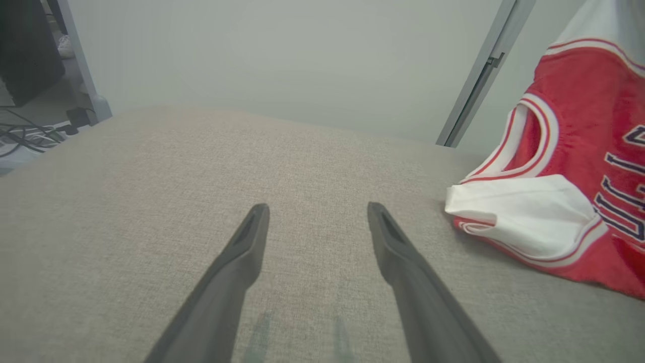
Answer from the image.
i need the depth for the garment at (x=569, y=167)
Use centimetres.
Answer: 23.4 cm
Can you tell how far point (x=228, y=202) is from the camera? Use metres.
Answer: 0.219 m
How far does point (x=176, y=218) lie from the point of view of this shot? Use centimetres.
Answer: 19.9 cm
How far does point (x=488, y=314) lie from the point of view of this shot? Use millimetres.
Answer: 171 mm
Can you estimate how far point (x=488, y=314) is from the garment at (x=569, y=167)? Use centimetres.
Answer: 17.7 cm
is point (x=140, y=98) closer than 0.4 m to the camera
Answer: No
